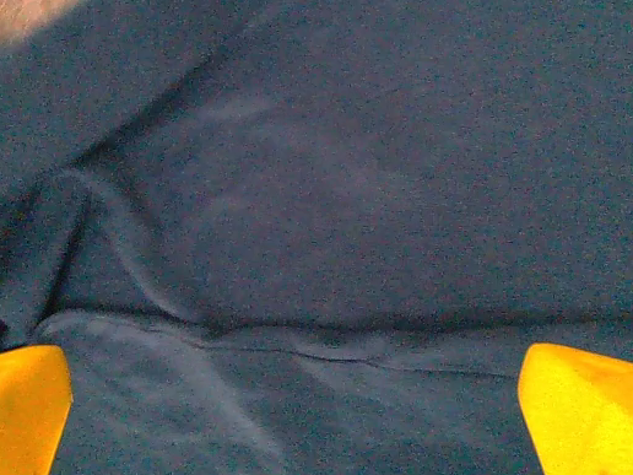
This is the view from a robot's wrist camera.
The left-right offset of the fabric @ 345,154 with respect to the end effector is 0.8 inches right.
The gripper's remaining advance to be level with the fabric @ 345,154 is 4.3 inches.
